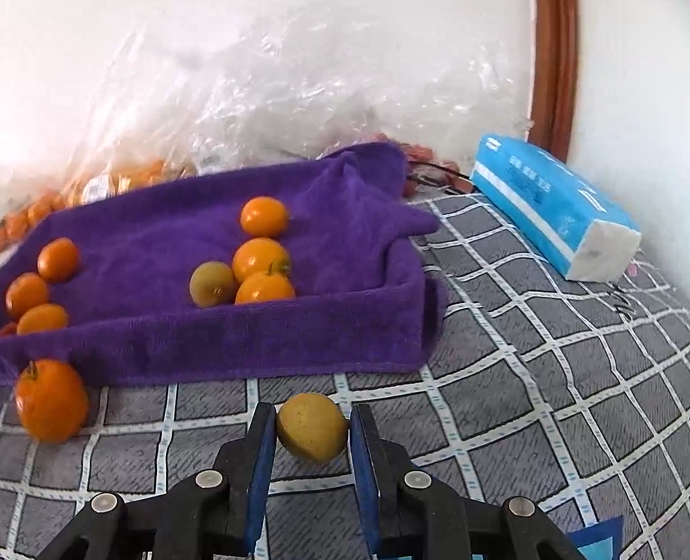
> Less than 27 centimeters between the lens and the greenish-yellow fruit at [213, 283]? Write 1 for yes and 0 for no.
1
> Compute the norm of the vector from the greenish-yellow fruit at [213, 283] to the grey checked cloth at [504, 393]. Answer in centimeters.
16.2 centimeters
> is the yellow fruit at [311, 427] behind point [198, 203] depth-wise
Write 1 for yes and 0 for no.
0
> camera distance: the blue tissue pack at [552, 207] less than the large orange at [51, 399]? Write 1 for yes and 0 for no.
0
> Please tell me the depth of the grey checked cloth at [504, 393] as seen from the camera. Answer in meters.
0.140 meters
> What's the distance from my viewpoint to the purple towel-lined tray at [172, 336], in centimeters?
14.3 centimeters
